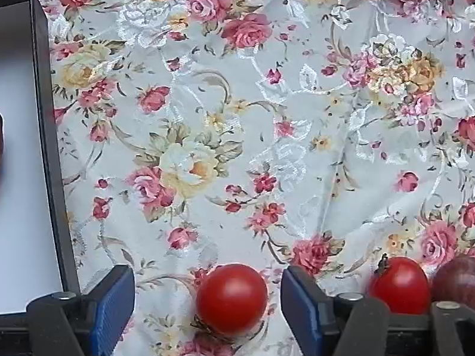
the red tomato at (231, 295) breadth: 32 millimeters
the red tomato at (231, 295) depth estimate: 198 millimeters
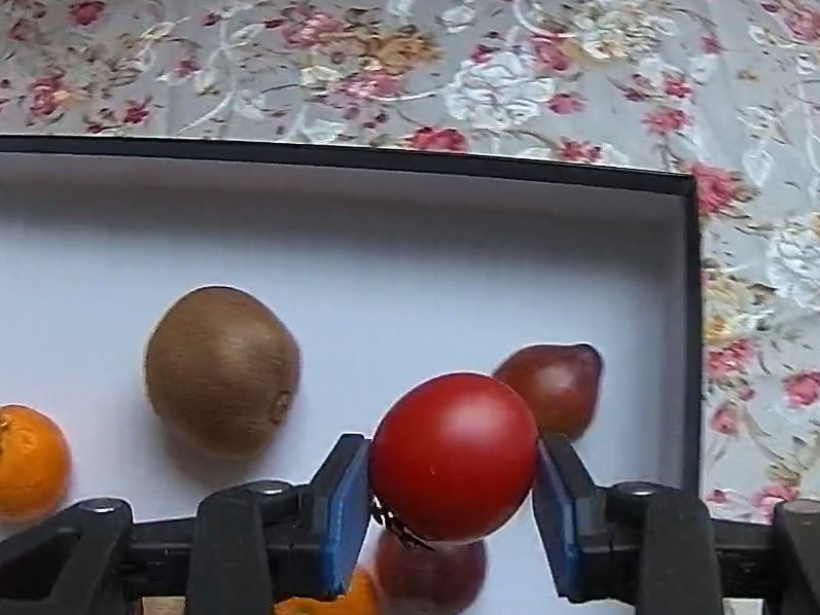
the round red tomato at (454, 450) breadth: 33 millimeters
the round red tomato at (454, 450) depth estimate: 137 millimeters
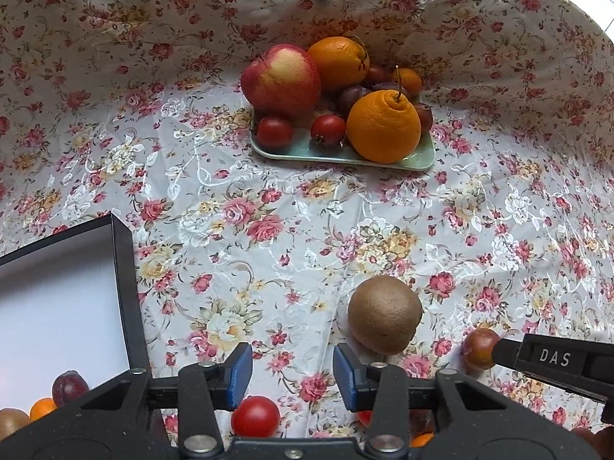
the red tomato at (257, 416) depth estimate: 197 millimeters
